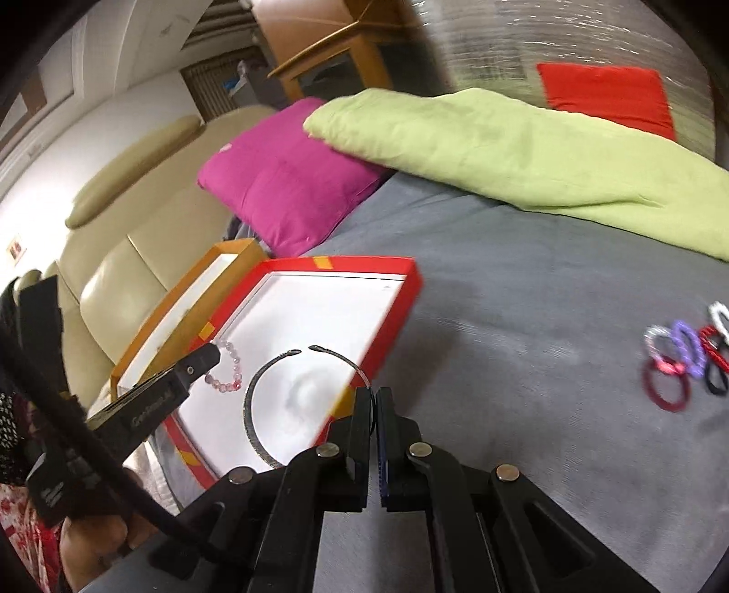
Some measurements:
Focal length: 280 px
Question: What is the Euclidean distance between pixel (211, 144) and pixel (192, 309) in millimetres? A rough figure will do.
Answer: 629 mm

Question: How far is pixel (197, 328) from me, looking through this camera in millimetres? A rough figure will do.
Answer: 349 mm

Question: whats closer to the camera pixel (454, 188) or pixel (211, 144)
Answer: pixel (454, 188)

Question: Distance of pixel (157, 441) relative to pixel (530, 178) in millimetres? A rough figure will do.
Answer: 626 mm

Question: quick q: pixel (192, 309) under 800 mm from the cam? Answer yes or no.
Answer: yes

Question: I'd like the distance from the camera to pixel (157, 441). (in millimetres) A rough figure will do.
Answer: 299 mm

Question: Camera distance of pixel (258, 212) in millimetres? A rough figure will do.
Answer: 427 mm

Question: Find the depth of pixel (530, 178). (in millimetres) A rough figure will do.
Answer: 275 mm

